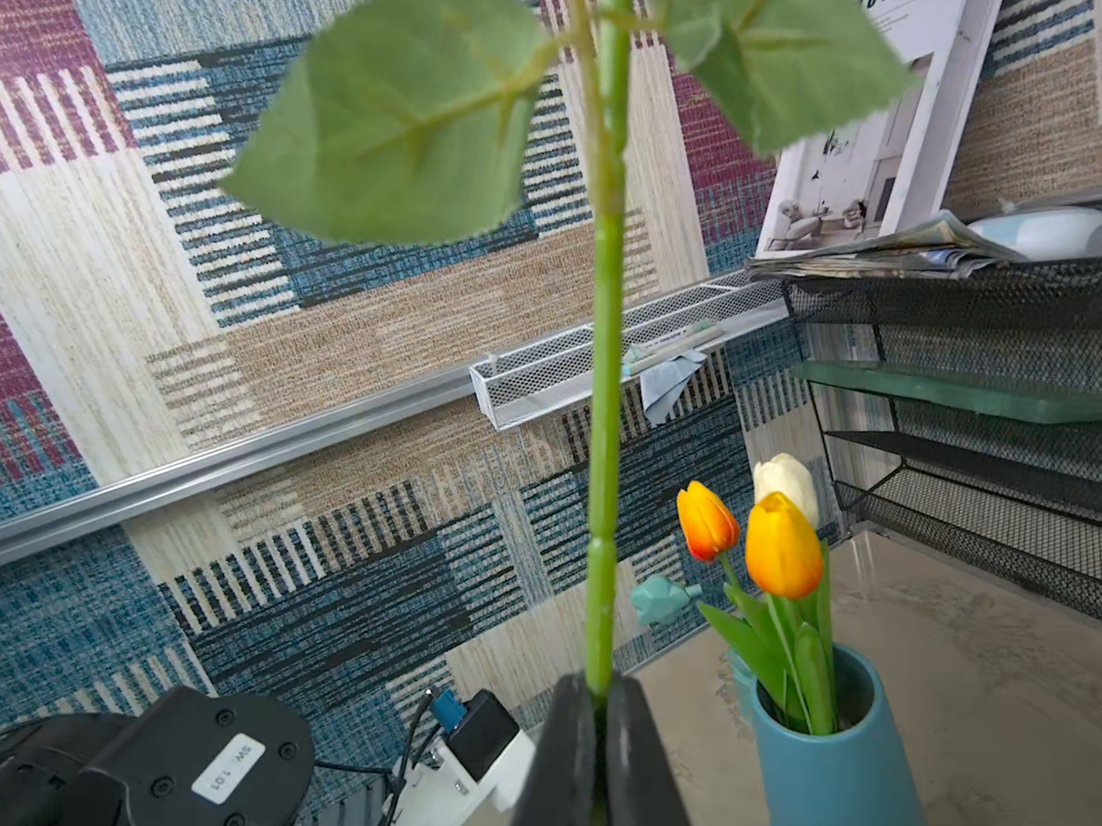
Q: the tall orange-yellow tulip at x=784, y=551, width
A: 1.4 inches
